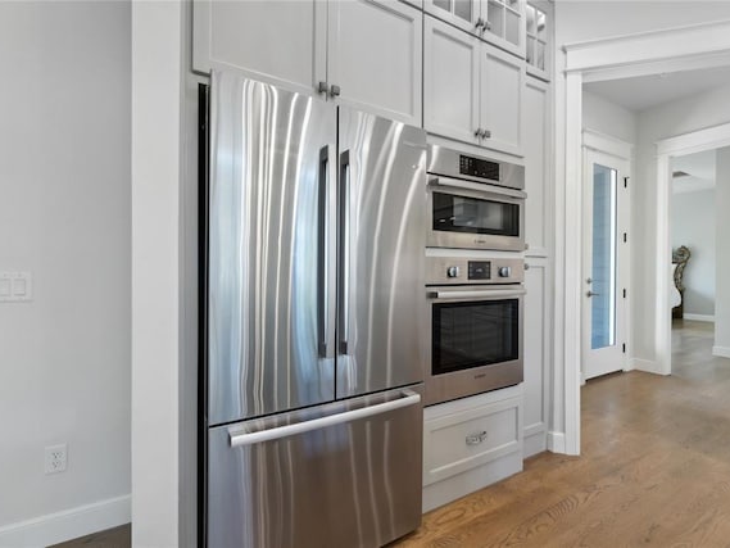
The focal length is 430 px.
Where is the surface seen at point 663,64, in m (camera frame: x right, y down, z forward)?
(1.84, -1.29, 2.71)

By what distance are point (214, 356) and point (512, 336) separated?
1.70 meters

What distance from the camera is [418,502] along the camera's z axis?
6.18ft

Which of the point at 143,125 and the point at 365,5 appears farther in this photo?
the point at 365,5

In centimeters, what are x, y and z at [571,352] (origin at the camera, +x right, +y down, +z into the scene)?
(130, 49, 276)

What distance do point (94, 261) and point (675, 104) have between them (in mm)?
5622

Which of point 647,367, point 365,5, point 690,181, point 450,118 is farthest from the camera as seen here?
point 690,181

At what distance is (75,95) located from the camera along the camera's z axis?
1.81 meters

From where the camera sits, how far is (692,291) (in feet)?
31.5

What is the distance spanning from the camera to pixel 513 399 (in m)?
2.45

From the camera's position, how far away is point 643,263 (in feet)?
16.3

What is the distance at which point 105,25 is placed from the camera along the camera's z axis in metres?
1.87

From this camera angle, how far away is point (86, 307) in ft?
6.06

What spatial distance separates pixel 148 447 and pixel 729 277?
6.81 meters

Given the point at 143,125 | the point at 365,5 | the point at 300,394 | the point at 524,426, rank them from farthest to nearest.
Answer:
the point at 524,426
the point at 365,5
the point at 300,394
the point at 143,125

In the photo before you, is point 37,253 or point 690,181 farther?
point 690,181

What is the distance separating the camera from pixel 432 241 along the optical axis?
2038 mm

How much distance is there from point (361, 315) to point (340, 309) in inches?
4.3

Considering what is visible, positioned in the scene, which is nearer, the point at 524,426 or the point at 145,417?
the point at 145,417

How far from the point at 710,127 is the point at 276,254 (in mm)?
5006

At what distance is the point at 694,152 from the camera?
15.1 ft

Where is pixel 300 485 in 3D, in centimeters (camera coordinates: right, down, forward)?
(-23, 76, 153)

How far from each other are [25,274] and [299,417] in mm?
1278
